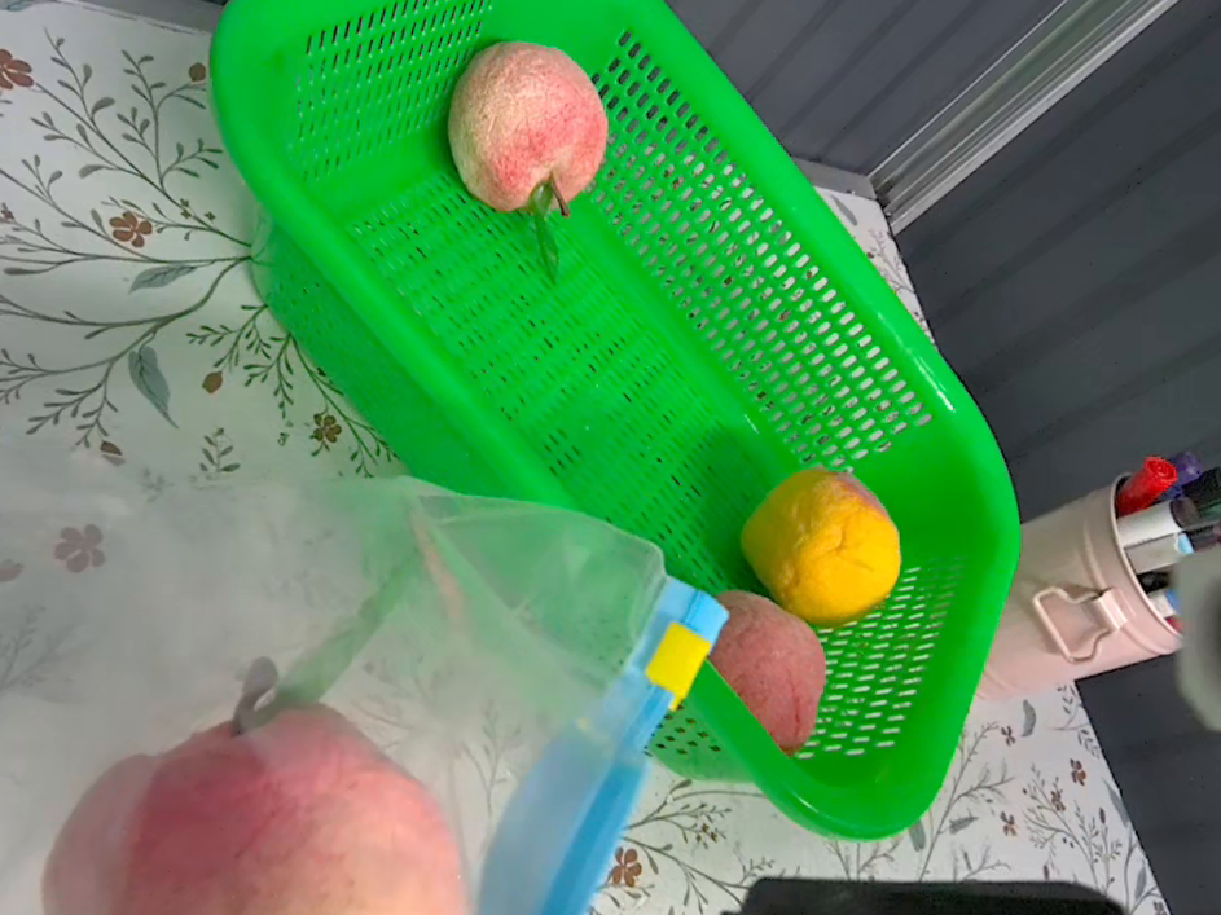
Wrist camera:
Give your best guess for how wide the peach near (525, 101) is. Around 75mm
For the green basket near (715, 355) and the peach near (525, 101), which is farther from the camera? The green basket
